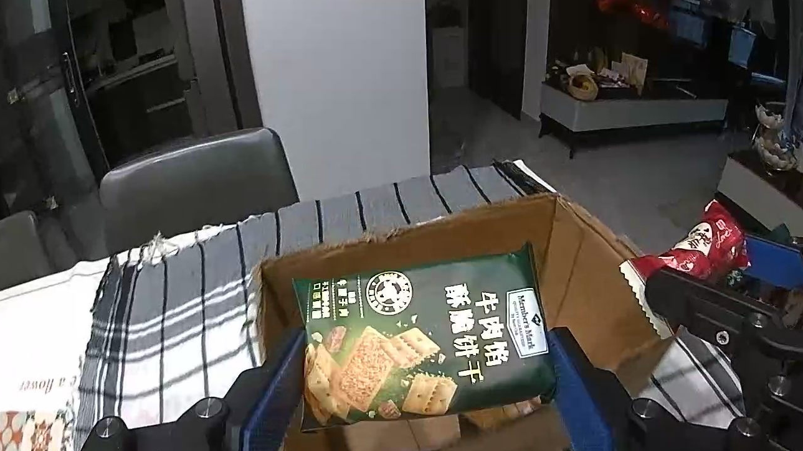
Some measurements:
Check whether the width of the snack packet located at x=450, y=336 is under 20 mm. (Y/N)
N.
Could you check which is nearer to the camera, the large cardboard box or the snack packet located at x=450, y=336?
The snack packet.
What's the straight distance from the red packet located at x=712, y=246 over to the large cardboard box located at x=588, y=297? A rough figure will do.
175 mm.
